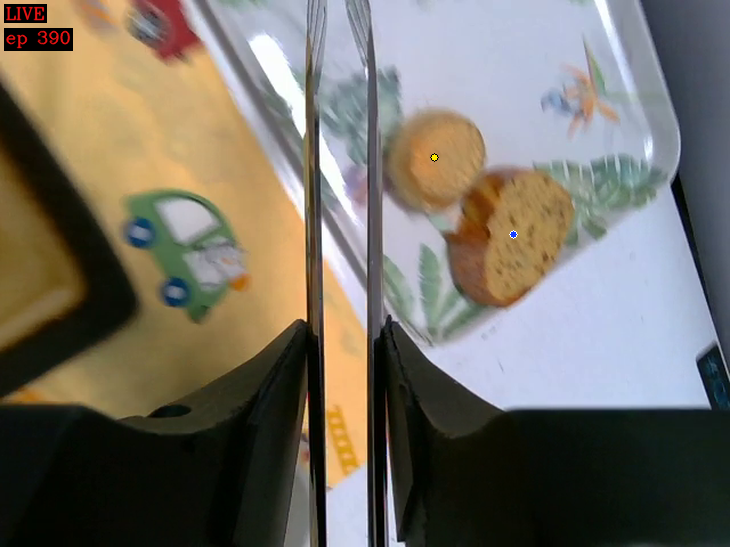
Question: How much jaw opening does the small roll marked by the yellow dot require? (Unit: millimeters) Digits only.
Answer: 62

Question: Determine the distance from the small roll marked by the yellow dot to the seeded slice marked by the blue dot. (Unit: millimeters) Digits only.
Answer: 89

